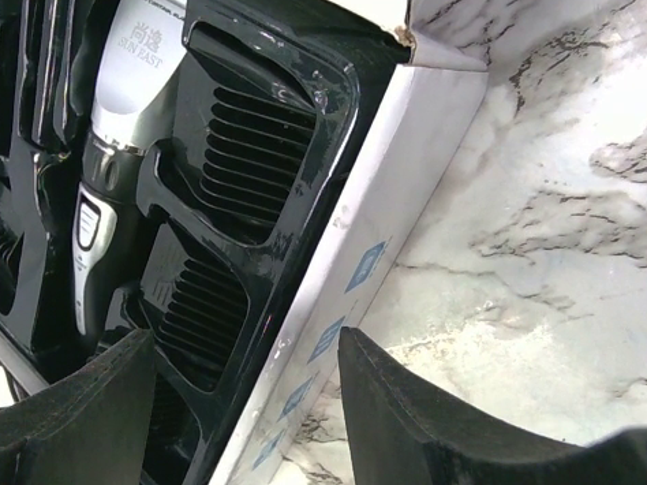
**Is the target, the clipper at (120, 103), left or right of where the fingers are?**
left

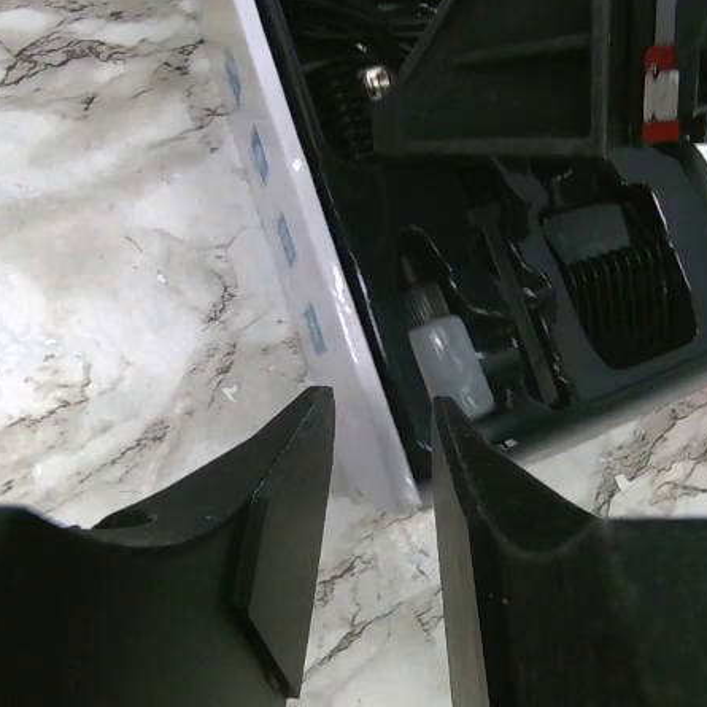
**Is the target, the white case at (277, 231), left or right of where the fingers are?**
left

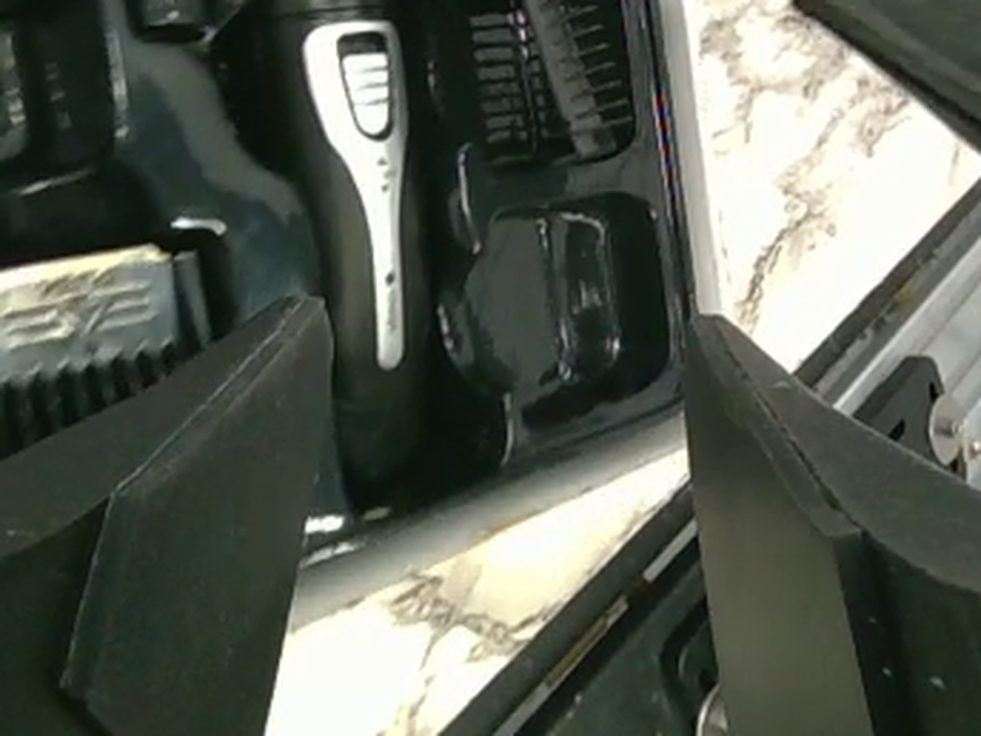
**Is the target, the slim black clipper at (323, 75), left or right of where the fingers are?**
left

